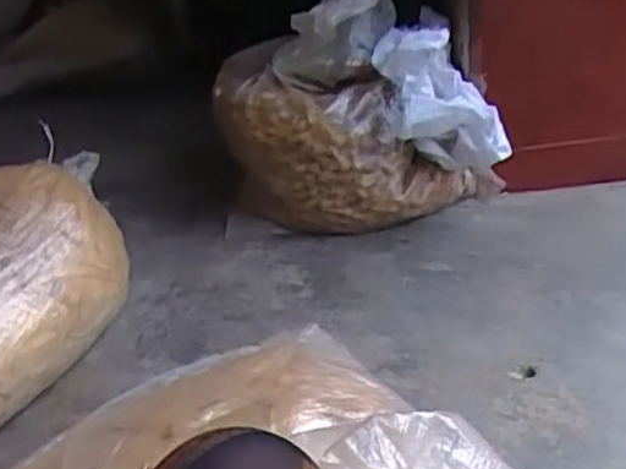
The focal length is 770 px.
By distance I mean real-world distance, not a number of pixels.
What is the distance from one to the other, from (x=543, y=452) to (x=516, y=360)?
0.598ft

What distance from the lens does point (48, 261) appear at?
108.5cm

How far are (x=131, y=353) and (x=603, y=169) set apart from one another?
3.320ft

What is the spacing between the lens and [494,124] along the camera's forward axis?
130.7cm

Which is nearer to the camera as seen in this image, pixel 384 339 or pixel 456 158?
pixel 384 339

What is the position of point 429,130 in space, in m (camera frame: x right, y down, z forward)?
(0.202, -0.179, 1.310)

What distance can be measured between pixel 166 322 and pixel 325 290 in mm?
261

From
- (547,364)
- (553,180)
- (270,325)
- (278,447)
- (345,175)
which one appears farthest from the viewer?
(553,180)

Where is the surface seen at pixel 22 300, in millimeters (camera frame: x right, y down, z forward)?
(-380, 86, 1036)

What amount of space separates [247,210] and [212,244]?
0.175 meters

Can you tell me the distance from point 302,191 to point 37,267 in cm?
48.8

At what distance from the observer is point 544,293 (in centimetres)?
120.4

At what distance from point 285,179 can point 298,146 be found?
8.1cm

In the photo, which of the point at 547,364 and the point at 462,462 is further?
the point at 547,364

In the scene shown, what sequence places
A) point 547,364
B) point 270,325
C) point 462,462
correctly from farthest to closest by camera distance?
point 270,325 → point 547,364 → point 462,462

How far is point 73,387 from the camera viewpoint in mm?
1130

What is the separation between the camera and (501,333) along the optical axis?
1150mm

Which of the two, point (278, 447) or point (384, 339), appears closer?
point (278, 447)

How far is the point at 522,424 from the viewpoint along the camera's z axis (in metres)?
0.973

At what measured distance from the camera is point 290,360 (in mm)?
928

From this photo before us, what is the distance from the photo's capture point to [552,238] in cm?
135.9

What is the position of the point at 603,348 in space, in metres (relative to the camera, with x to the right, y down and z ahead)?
(0.425, 0.166, 1.095)

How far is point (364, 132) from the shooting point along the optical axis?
1.359 m
